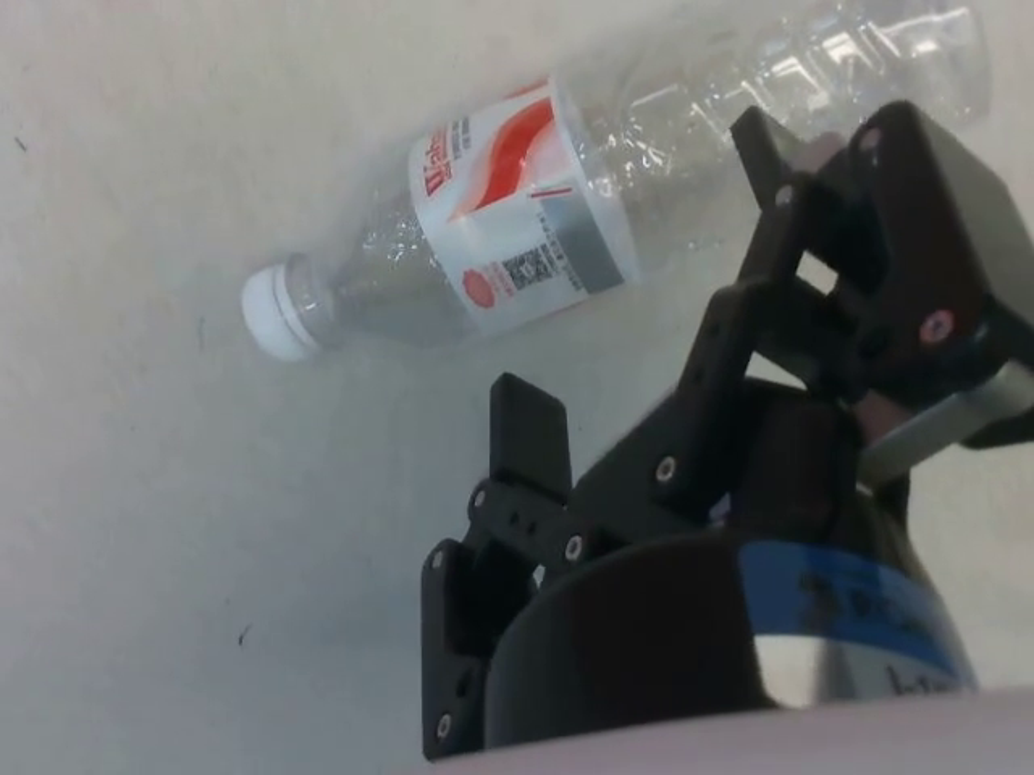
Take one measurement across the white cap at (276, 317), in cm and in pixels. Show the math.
Real size ≈ 3.1 cm
Opposite edges: (257, 274), (296, 363)
Size in pixels = √((296 - 257)² + (363 - 274)²) = 97 px
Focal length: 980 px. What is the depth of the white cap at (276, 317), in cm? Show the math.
Distance = focal length × real size / size in pixels = 980 × 3.1 / 97 = 31.3 cm
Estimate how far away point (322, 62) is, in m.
0.304
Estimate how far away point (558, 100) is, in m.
0.271
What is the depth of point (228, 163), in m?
0.324
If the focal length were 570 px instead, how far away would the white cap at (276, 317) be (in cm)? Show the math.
Distance = focal length × real size / size in pixels = 570 × 3.1 / 97 = 18.2 cm
